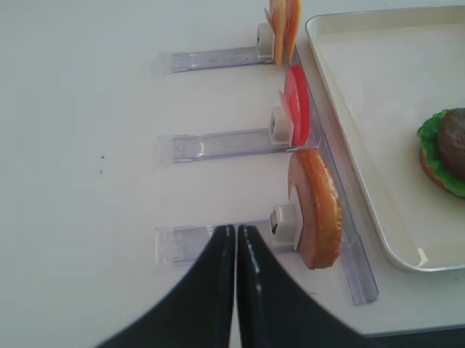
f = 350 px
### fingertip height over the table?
7.9 inches

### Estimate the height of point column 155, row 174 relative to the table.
0.0 inches

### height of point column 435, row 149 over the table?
1.0 inches

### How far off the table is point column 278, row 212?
1.7 inches

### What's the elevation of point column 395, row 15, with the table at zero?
0.7 inches

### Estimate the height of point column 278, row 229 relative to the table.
1.4 inches

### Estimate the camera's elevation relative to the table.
12.4 inches

